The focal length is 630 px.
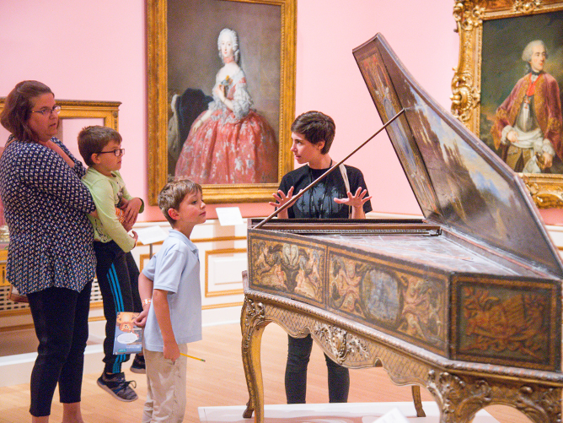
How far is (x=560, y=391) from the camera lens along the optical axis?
1.79m

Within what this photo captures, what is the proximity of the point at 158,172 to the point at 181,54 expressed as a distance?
116 centimetres

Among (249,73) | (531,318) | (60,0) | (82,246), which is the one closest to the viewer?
(531,318)

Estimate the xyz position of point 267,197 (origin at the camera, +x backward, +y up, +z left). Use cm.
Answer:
(-666, 15, 15)

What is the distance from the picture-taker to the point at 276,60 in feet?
21.9

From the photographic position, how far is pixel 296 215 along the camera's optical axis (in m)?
3.37

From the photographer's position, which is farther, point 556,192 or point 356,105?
point 356,105

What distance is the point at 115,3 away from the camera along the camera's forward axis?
576cm

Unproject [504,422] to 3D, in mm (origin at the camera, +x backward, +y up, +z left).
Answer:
(-3722, -1242, -1314)

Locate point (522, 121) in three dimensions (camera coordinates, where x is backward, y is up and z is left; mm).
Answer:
(-5777, 825, -2209)

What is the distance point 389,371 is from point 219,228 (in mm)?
4395

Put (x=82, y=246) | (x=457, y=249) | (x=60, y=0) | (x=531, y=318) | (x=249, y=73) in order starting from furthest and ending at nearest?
(x=249, y=73) → (x=60, y=0) → (x=82, y=246) → (x=457, y=249) → (x=531, y=318)

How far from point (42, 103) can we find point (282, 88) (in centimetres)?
395

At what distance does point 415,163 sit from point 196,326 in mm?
1308

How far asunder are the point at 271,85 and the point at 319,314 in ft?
15.0

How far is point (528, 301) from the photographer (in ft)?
5.80

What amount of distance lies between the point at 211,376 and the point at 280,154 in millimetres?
2875

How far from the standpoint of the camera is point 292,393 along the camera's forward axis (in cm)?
328

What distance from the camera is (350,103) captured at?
7.02m

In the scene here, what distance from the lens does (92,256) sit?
327 centimetres

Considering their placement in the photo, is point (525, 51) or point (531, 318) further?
point (525, 51)

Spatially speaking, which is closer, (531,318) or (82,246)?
(531,318)

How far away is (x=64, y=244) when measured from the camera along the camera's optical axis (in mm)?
3092
